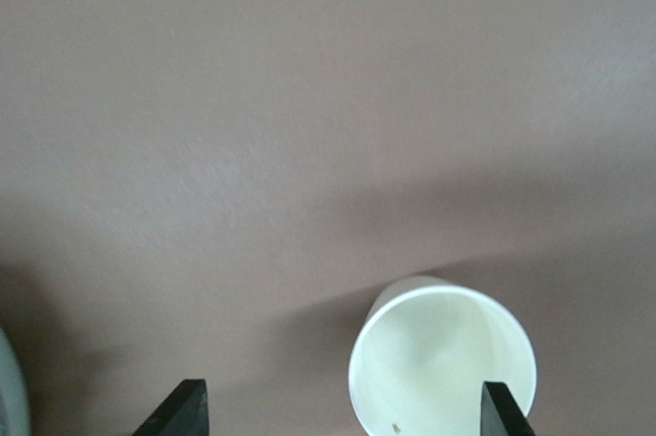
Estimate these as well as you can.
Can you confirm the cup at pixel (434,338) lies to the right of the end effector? Yes.
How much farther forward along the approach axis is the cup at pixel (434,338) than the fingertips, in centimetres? Approximately 10.0 cm.
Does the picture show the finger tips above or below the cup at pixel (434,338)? Below.
